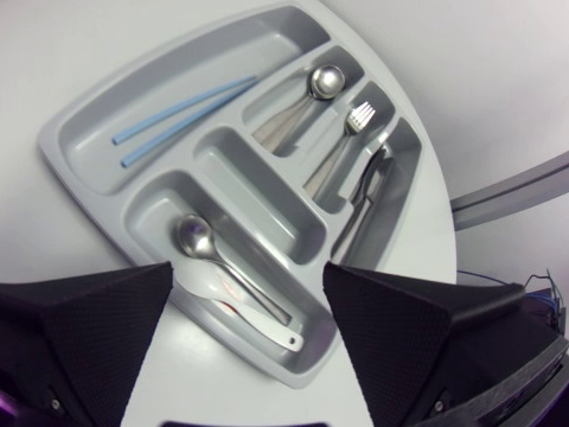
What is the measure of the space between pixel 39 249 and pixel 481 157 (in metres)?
0.880

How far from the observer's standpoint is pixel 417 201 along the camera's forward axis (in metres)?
0.406

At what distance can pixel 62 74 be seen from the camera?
16.3cm

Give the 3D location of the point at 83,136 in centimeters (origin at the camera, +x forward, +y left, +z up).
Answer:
(16.3, 15.7, 6.0)

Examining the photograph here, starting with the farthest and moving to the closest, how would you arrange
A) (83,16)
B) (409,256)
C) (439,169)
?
1. (439,169)
2. (409,256)
3. (83,16)

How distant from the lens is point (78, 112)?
0.464 ft

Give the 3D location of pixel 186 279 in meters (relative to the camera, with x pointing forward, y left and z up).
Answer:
(0.183, 0.070, -0.049)

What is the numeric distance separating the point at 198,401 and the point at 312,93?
13.81 inches

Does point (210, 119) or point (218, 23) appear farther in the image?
point (218, 23)

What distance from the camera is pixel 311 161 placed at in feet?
0.945

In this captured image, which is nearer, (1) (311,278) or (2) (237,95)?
(1) (311,278)

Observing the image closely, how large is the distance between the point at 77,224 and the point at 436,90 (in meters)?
0.717

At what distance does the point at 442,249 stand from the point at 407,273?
140 millimetres

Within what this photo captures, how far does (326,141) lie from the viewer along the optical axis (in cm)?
31.1

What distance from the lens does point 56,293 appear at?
0.042m

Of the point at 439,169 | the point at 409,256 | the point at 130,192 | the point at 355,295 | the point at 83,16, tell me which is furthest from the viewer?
the point at 439,169

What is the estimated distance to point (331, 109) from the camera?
0.976 feet

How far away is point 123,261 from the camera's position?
16.8cm

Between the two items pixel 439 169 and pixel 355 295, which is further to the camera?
pixel 439 169

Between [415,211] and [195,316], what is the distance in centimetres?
36.0

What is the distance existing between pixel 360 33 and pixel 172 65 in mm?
506

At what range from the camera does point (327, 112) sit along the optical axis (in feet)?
0.965

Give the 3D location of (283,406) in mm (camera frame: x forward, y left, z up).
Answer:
(204, -5, -179)
